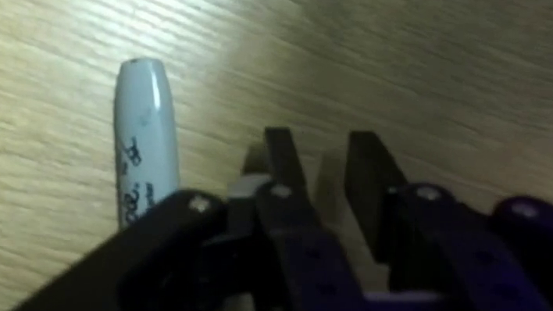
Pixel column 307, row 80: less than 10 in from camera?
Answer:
Yes
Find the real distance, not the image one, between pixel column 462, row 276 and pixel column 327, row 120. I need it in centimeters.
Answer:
Around 10.7 cm
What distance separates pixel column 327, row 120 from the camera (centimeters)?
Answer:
Around 20.0 cm
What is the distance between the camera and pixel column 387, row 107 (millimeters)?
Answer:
Around 205 mm
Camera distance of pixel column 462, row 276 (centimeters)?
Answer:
Around 9.8 cm
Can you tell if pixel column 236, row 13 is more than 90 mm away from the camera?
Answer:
Yes
